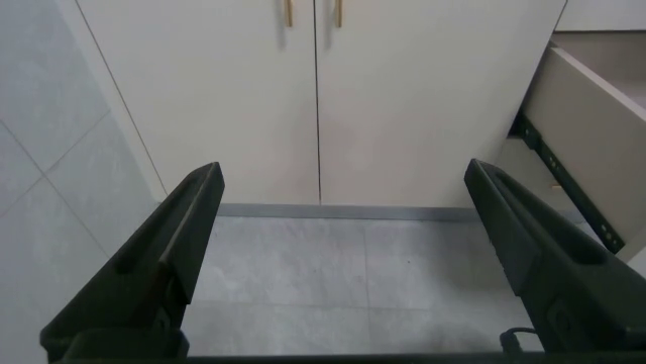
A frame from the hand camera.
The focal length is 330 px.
**what's the real distance the pulled-out drawer at pixel (576, 112) to the shut cabinet doors at pixel (318, 91)
Measure in cm.**
about 45.3 cm

**Tell me if the shut cabinet doors at pixel (318, 91) is beyond 40 cm from the camera.**
yes

**Say how far point (313, 150) is from point (257, 209). Measure in cm.**
about 32.9 cm

**Tell me the distance from the camera to the pulled-out drawer at pixel (576, 112). Measure in cm.**
about 54.1 cm

**How far away does point (313, 150) sit from the point where this was shot, in cm?**
about 77.2 cm

**What depth does the camera see point (464, 272) at, in cm?**
about 87.3 cm

